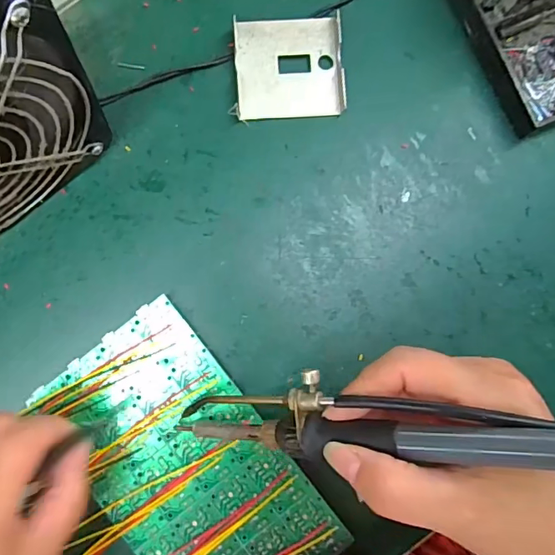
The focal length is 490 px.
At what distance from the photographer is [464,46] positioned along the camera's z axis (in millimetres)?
350

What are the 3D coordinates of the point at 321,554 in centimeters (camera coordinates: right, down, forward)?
(2.3, 15.6, 27.6)

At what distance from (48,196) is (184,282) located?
103 mm

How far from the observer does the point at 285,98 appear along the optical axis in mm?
321

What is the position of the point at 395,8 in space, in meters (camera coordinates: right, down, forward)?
(0.074, -0.177, 0.344)

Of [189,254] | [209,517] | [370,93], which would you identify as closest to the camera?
[209,517]

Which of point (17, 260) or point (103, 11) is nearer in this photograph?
point (17, 260)

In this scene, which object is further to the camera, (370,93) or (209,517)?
(370,93)

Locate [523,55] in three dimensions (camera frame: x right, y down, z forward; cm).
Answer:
(15.3, -14.2, 34.8)

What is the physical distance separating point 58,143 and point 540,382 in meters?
0.316

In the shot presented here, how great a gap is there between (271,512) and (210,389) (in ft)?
0.251

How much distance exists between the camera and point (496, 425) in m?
0.194

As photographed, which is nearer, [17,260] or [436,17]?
[17,260]

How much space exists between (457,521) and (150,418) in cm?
16.1

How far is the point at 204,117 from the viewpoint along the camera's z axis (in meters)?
0.316

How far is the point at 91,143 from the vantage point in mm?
279

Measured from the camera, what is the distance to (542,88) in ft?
1.129

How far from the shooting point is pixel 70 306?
0.286 meters

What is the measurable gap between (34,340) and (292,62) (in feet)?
0.800

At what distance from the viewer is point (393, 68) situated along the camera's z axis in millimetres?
337

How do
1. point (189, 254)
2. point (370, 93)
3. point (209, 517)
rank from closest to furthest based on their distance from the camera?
point (209, 517) < point (189, 254) < point (370, 93)

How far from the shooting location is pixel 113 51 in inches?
12.33

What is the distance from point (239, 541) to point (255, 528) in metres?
0.011
